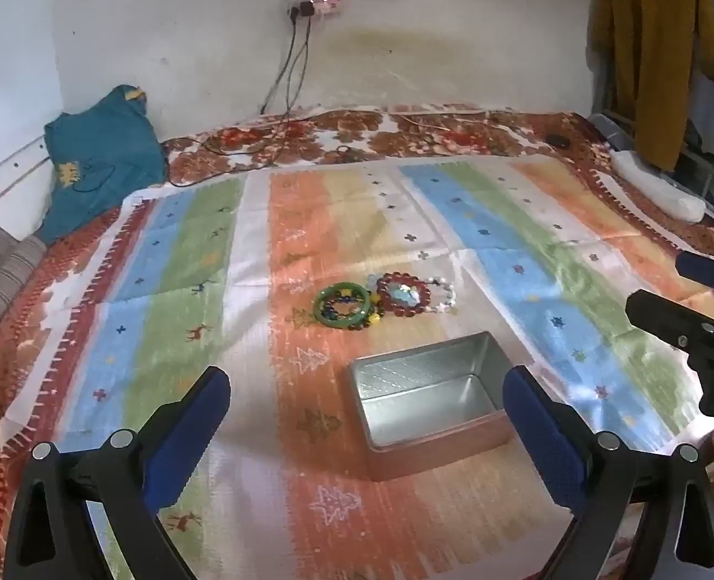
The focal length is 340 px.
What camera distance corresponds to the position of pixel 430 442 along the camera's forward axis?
0.228 meters

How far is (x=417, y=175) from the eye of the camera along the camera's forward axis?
751mm

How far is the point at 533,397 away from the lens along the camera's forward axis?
0.087 metres

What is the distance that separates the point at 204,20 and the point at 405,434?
1.192 m

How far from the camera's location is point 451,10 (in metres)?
0.799

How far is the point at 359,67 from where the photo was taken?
0.917 meters

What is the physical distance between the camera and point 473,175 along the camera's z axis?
762mm

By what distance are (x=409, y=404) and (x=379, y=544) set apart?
147 millimetres

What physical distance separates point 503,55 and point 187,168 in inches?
44.66

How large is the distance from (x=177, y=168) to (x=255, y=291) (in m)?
0.616

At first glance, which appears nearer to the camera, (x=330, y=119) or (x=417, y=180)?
(x=417, y=180)

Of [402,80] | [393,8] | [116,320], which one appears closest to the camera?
[116,320]

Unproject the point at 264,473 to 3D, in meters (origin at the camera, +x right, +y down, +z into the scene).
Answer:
(-0.083, 0.164, 0.259)

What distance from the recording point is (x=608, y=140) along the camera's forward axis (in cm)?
91.2

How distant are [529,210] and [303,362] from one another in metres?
0.565

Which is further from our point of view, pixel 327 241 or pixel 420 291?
pixel 327 241

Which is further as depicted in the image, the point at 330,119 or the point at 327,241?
the point at 330,119

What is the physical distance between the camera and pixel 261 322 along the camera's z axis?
411 mm

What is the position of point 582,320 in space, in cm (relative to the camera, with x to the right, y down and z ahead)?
(31.6, 4.6, 39.4)

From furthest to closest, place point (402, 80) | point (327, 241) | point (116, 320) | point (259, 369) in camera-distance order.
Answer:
point (402, 80), point (327, 241), point (116, 320), point (259, 369)

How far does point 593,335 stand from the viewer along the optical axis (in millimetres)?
372

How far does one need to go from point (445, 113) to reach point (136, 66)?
1092mm

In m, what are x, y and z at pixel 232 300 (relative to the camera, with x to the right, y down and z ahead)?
(-0.170, 0.015, 0.436)
